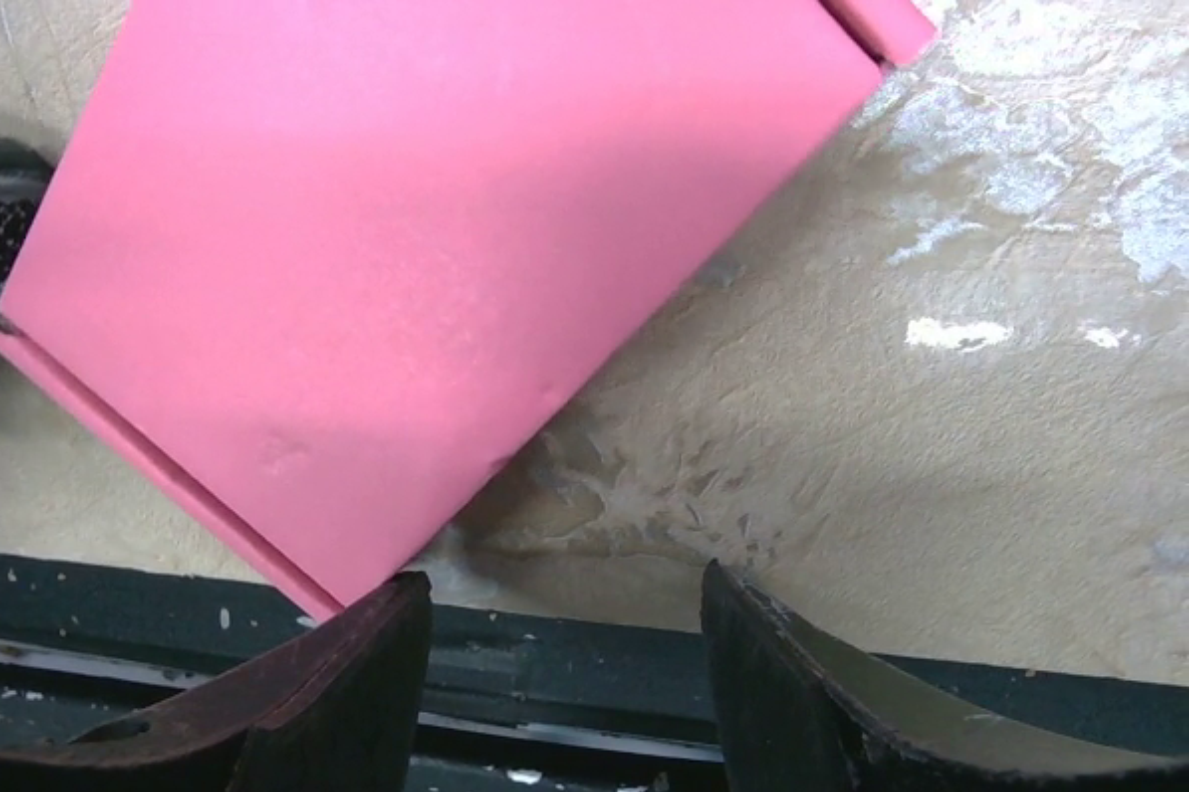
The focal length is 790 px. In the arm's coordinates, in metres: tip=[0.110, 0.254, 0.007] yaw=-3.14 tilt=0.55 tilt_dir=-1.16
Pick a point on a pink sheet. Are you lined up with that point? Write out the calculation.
Pink sheet: pixel (345, 237)
Spot straight below the gripper: (569, 565)
Error right in the image ≈ -0.026 m
Error up in the image ≈ 0.064 m
Image right, in the arm's axes = (cos(yaw), sin(yaw)) = (cos(-3.14), sin(-3.14)) = (-1.000, -0.002)
Image up, in the arm's axes = (-sin(yaw), cos(yaw)) = (0.002, -1.000)
Move = error right × image right + error up × image up = -0.026 × (-1.000, -0.002) + 0.064 × (0.002, -1.000) = (0.026, -0.064) m
New position = tip + move = (0.110, 0.254) + (0.026, -0.064) = (0.136, 0.190) m
Distance to move = √(0.026² + (-0.064)²) = 0.069 m
Lined up (within 0.02 m)? 0.069 ≥ 0.02, so no
